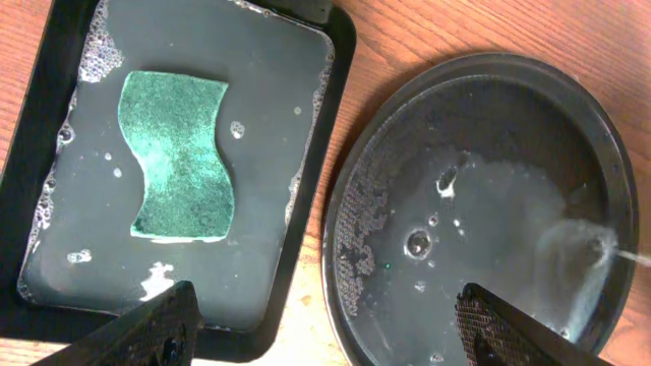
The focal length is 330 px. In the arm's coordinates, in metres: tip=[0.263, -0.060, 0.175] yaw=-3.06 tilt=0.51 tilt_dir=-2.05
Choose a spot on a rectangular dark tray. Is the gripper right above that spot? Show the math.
Rectangular dark tray: pixel (35, 323)
Spot straight below the gripper: (262, 218)
Error right in the picture: about -0.148 m
Error up in the picture: about -0.063 m
Picture right, in the arm's axes = (cos(yaw), sin(yaw)) = (cos(-3.06), sin(-3.06)) = (-0.997, -0.082)
Picture up, in the arm's axes = (-sin(yaw), cos(yaw)) = (0.082, -0.997)
Move = error right * picture right + error up * picture up = -0.148 * (-0.997, -0.082) + (-0.063) * (0.082, -0.997) = (0.142, 0.075) m
New position = tip + move = (0.263, -0.060) + (0.142, 0.075) = (0.405, 0.015) m
Length of the move = sqrt(0.142^2 + 0.075^2) = 0.161 m
Lined up (within 0.02 m)? 0.161 >= 0.02, so no
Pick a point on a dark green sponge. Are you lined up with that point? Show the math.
Dark green sponge: pixel (170, 102)
Spot straight below the gripper: (262, 218)
Error right in the picture: about -0.065 m
Error up in the picture: about 0.085 m
Picture right, in the arm's axes = (cos(yaw), sin(yaw)) = (cos(-3.06), sin(-3.06)) = (-0.997, -0.082)
Picture up, in the arm's axes = (-sin(yaw), cos(yaw)) = (0.082, -0.997)
Move = error right * picture right + error up * picture up = -0.065 * (-0.997, -0.082) + 0.085 * (0.082, -0.997) = (0.072, -0.079) m
New position = tip + move = (0.263, -0.060) + (0.072, -0.079) = (0.335, -0.139) m
Length of the move = sqrt(0.072^2 + (-0.079)^2) = 0.107 m
Lined up (within 0.02 m)? 0.107 >= 0.02, so no
